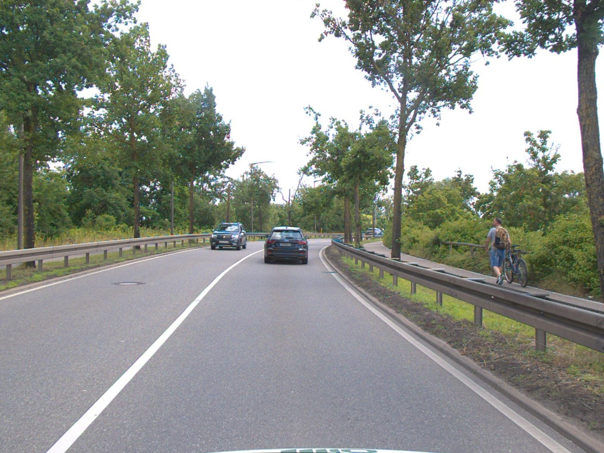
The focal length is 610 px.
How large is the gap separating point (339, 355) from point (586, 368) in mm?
2733

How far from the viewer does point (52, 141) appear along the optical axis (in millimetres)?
17741

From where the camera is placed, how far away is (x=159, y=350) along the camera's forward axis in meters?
7.54

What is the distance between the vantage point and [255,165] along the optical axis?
6597 centimetres

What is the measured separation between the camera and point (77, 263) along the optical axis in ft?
71.5

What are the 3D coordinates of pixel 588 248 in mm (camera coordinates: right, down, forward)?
(6055, 455, 12946)

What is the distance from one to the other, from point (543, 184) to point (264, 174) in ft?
148

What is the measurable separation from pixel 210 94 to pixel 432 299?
3252 cm

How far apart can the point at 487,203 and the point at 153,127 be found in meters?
20.3

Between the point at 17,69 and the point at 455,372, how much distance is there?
14.5 m

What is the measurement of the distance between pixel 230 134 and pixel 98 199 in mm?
19771

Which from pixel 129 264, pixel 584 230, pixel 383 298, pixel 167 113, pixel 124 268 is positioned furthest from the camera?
pixel 167 113

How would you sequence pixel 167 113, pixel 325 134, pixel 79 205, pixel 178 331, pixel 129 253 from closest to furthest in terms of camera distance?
pixel 178 331, pixel 129 253, pixel 167 113, pixel 325 134, pixel 79 205

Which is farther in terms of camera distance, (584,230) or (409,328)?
(584,230)

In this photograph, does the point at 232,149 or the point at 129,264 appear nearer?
the point at 129,264

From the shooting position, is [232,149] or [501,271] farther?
[232,149]

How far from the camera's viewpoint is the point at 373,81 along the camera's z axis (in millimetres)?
19337

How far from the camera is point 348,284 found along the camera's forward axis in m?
16.7

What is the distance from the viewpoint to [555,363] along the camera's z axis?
628 cm

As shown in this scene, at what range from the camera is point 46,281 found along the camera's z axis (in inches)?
591

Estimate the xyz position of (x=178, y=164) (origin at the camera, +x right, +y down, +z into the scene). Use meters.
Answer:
(-8.19, -3.95, 40.31)

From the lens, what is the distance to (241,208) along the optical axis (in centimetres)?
7835

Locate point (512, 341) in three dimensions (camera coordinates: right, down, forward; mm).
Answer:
(2604, 1357, 7594)
